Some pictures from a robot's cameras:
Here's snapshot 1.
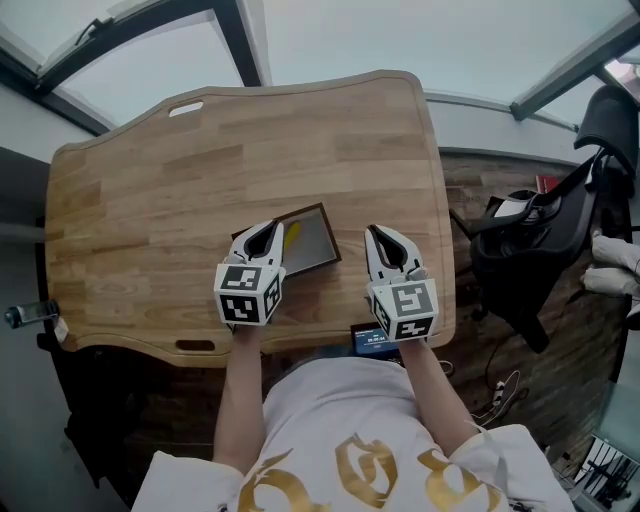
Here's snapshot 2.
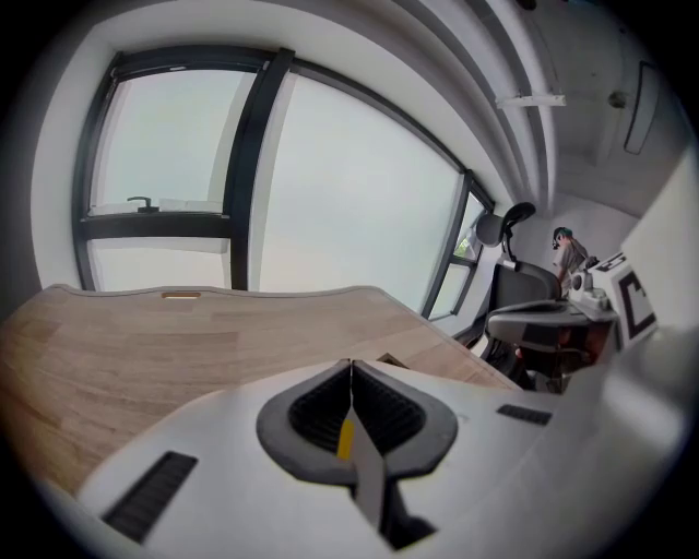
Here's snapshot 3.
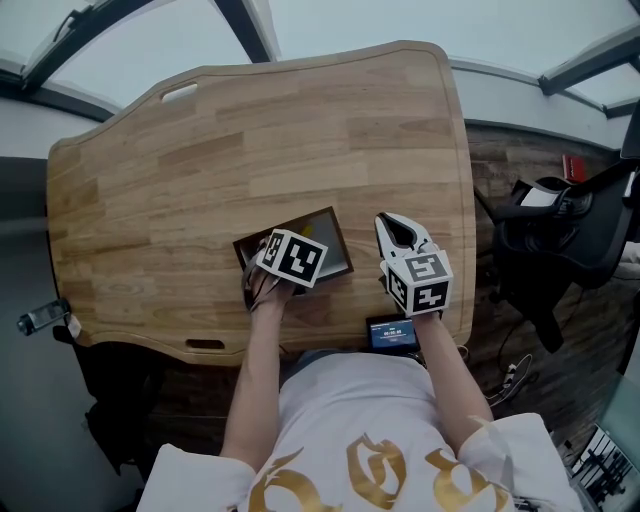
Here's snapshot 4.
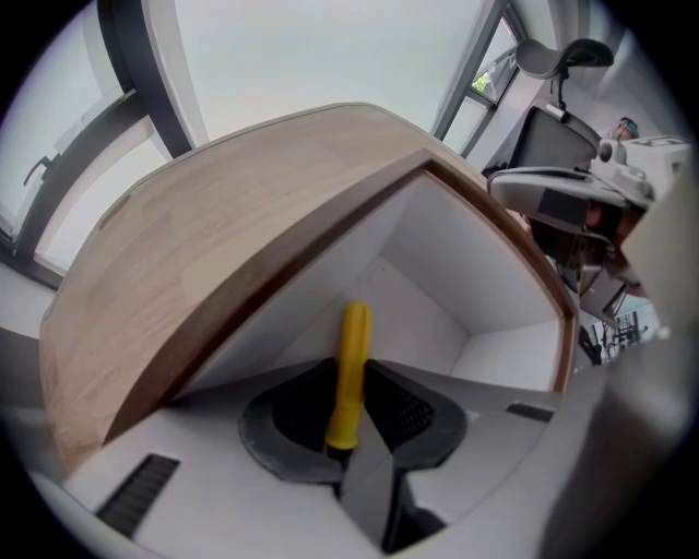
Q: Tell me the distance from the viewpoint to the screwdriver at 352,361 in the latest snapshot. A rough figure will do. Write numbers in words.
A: one hundred millimetres
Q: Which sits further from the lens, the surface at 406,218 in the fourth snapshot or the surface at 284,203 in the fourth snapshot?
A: the surface at 284,203 in the fourth snapshot
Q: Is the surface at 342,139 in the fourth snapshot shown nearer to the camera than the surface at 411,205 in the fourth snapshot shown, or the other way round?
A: the surface at 411,205 in the fourth snapshot shown
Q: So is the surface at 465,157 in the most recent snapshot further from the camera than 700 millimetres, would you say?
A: yes
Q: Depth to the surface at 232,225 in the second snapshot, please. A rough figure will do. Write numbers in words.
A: five hundred ninety-four millimetres
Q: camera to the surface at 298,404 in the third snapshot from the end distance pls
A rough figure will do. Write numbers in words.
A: fifty-six millimetres
